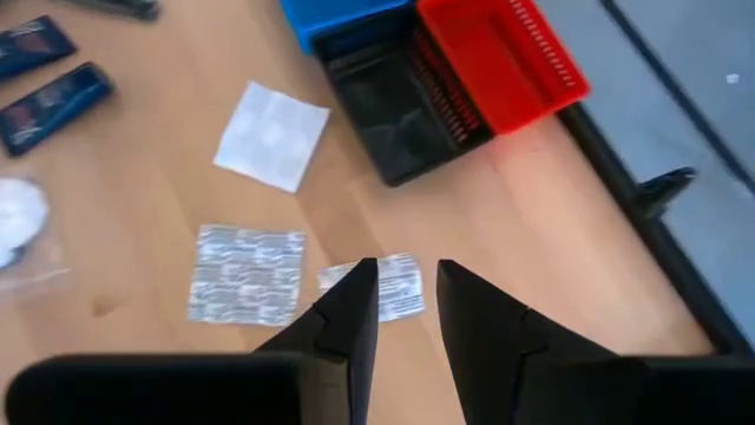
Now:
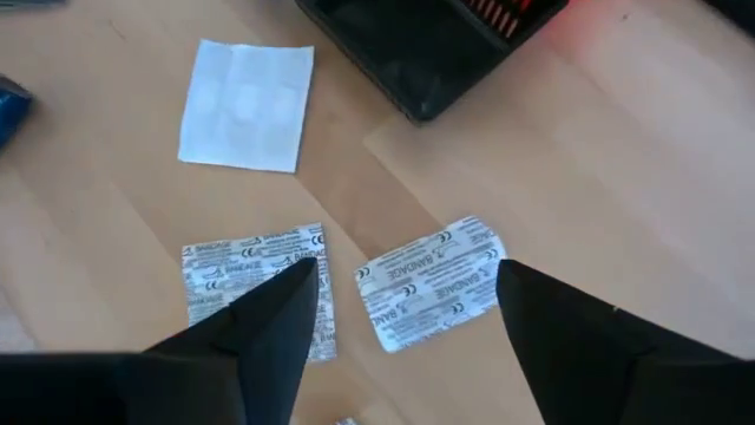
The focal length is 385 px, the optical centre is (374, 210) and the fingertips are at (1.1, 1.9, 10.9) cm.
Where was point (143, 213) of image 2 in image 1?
[176, 193]
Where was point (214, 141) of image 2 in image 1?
[242, 155]
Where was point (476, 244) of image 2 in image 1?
[404, 272]
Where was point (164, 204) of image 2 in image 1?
[194, 191]
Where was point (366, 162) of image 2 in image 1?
[345, 199]
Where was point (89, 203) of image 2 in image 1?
[135, 176]
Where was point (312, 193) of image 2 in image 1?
[302, 210]
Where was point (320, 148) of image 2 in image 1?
[317, 181]
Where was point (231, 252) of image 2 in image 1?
[237, 236]
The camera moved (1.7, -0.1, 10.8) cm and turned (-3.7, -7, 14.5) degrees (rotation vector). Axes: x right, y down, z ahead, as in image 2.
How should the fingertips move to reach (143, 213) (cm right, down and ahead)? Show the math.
Match in image 1: (176, 193)
Lens distortion: small
With the camera's turn undone = (176, 193) rotated by (3.7, 7, -14.5) degrees = (231, 212)
Disparity in x = 231 - 143 = 88 px
Pixels from centre = 231 - 374 = -143 px
Depth = (focal length × move right - pixels from centre × move ahead) / disparity = (385 × 1.7 - (-143) × 10.8) / 88 = (654.5 - (-1544.4)) / 88 = 2198.9 / 88 = 25.0 cm
Right of the camera ≈ -15.2 cm
Down from the camera ≈ 0.1 cm
Offset = (right, down, depth) - fingertips = (-15.2, 0.1, 25.0) - (1.1, 1.9, 10.9) = (-16.3, -1.8, 14.1) cm
Would the fingertips close on that exact spot? no
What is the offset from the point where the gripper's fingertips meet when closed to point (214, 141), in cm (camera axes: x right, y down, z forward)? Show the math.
Match in image 1: (242, 155)
Lens distortion: small
With the camera's turn undone = (242, 155) rotated by (3.7, 7, -14.5) degrees = (279, 160)
Disparity in x = 279 - 214 = 65 px
Pixels from centre = 279 - 374 = -95 px
Depth = (focal length × move right - pixels from centre × move ahead) / disparity = (385 × 1.7 - (-95) × 10.8) / 65 = (654.5 - (-1026)) / 65 = 1680.5 / 65 = 25.9 cm
Right of the camera = (x - centre x) × depth / focal length = (214 - 374) × 25.9 / 385 = -10.8 cm
Down from the camera = (y - centre y) × depth / focal length = (141 - 210) × 25.9 / 385 = -4.6 cm
Offset = (right, down, depth) - fingertips = (-10.8, -4.6, 25.9) - (1.1, 1.9, 10.9) = (-11.9, -6.5, 15.0) cm
Would the fingertips close on that exact spot? no
